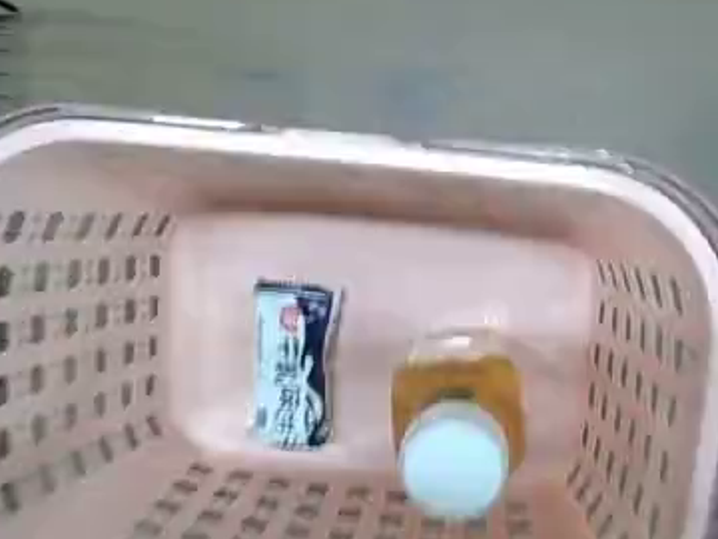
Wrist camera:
### Find the white packet. Give the pixel, then the depth in inches.
(x=292, y=364), 17 inches

### Point to a pink basket, then give the depth in inches.
(x=58, y=364), 14 inches

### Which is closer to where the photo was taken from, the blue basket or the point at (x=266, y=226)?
I can't see the blue basket here.

